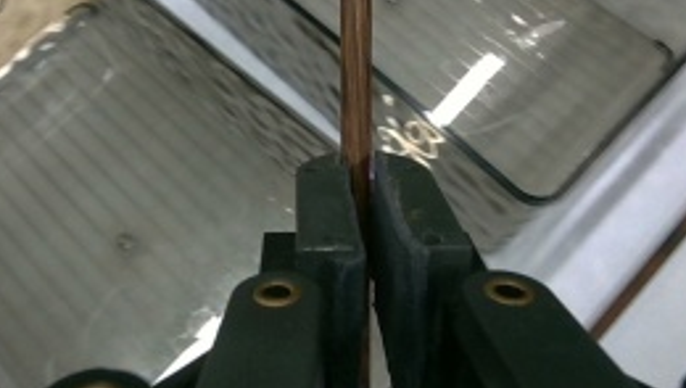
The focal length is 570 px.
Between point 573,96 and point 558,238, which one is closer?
point 558,238

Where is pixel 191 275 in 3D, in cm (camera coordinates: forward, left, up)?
(25.6, 6.8, -3.7)

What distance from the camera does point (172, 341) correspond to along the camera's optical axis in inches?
9.68

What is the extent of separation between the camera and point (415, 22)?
302 millimetres

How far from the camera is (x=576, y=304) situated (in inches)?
9.95

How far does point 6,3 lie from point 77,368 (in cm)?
18.4

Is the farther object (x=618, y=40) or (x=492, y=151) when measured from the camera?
(x=618, y=40)

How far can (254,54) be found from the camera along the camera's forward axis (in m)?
0.30

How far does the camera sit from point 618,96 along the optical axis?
0.936 ft

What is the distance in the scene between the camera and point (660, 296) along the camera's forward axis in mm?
254

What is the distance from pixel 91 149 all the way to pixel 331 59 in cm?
13.5

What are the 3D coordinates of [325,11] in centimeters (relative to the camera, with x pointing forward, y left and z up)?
(30.4, 0.9, 9.8)

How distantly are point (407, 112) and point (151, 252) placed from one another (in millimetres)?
135

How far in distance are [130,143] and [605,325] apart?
232mm

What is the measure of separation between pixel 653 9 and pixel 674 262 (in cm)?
12.3

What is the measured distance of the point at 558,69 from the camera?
0.29 m

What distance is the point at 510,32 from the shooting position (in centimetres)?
29.9

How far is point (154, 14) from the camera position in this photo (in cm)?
22.6

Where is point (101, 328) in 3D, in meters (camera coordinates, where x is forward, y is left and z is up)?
(0.248, 0.106, -0.059)

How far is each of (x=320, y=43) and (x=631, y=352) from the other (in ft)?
0.59

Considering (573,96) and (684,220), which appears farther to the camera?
(573,96)
